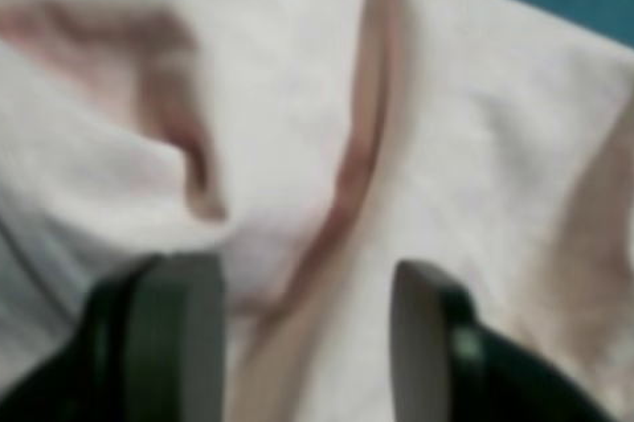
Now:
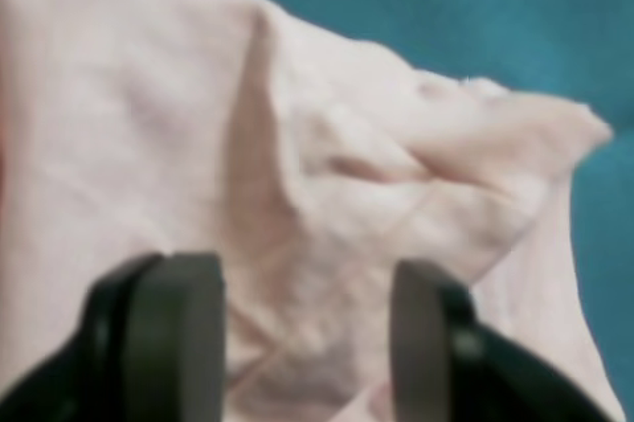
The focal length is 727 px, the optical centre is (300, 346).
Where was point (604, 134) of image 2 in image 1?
out of view
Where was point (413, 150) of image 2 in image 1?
out of view
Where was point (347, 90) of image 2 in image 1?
out of view
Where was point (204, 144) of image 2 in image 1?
[555, 189]
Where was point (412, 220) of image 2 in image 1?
out of view
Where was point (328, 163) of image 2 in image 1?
out of view
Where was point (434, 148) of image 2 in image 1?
out of view
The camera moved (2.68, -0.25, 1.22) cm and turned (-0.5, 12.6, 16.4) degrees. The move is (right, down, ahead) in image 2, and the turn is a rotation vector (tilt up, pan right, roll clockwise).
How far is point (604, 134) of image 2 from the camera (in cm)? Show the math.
Same point in image 1: out of view, so can't triangulate
Depth ≈ 13.6 cm
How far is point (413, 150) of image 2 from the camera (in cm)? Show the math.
Same point in image 1: out of view, so can't triangulate
Depth ≈ 13.6 cm
